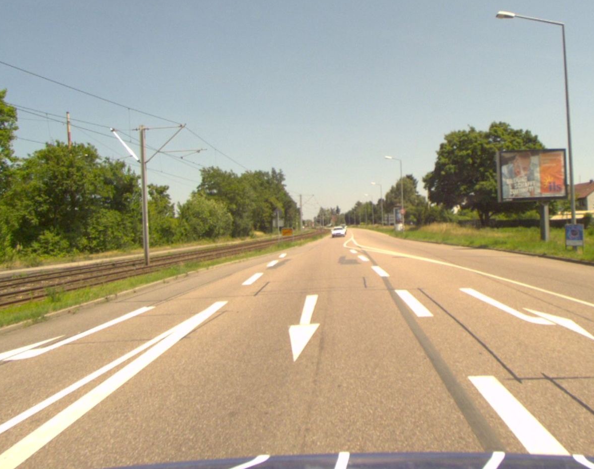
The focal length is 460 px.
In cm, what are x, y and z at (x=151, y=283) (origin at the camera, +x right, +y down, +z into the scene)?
(-442, 153, 1499)

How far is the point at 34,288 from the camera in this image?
17689 millimetres

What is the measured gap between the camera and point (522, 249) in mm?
20835

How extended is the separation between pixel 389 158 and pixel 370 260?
30910 millimetres

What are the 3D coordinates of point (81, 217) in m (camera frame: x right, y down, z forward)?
(-16.04, -1.32, 36.95)

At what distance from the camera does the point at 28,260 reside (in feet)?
98.7

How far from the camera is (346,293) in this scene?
36.6 feet

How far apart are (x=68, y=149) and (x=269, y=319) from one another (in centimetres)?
3469

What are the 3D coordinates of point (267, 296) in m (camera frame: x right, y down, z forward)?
(-0.63, 1.52, 11.51)

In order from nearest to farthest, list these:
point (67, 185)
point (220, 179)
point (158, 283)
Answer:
point (158, 283) → point (67, 185) → point (220, 179)

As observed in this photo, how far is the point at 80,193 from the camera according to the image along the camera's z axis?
37030 millimetres

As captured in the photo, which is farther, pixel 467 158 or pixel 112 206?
pixel 467 158

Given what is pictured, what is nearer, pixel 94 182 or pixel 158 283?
pixel 158 283

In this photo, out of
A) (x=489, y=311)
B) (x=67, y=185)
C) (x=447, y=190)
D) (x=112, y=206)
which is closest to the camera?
(x=489, y=311)

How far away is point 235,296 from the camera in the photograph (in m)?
11.9

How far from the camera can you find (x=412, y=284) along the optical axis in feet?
40.6

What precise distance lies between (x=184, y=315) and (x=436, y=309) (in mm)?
5142

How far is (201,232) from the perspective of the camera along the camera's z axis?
61028 millimetres

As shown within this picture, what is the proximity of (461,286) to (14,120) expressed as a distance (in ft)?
91.3

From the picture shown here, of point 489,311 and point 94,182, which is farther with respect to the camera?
point 94,182

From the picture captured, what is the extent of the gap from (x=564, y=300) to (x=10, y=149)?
28.4 m

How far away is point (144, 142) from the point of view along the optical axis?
24.8 meters

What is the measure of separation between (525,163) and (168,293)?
20.1 metres
